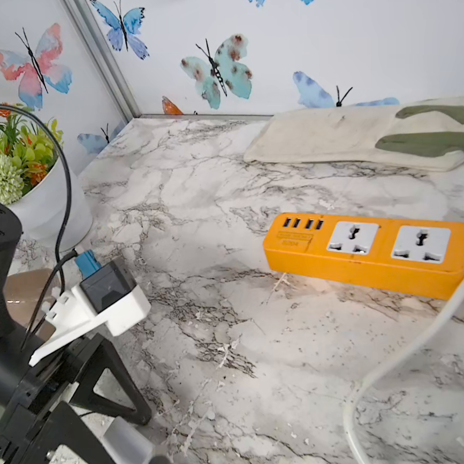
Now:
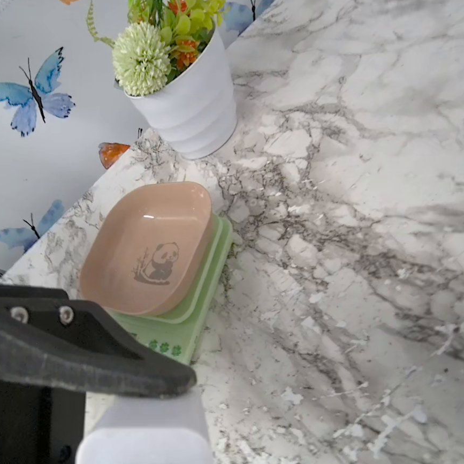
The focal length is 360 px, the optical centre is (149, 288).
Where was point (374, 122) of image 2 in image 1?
[181, 213]
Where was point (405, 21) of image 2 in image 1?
[197, 147]
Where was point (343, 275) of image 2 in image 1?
[163, 324]
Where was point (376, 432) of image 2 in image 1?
[185, 435]
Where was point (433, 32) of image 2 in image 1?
[211, 154]
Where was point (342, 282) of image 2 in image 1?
[163, 329]
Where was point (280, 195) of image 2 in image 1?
hidden
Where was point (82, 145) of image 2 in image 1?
out of view
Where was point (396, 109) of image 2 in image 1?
[192, 204]
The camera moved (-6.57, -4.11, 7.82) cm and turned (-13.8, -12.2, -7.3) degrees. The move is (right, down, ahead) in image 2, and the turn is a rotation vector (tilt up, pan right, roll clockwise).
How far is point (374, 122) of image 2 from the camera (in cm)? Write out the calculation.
Match in image 1: (181, 213)
Lens distortion: small, but non-square pixels can throw off triangulation
Depth by eye ≈ 36.8 cm
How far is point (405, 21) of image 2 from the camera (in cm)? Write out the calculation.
Match in image 1: (197, 147)
Lens distortion: small, but non-square pixels can throw off triangulation
Depth by eye ≈ 41.2 cm
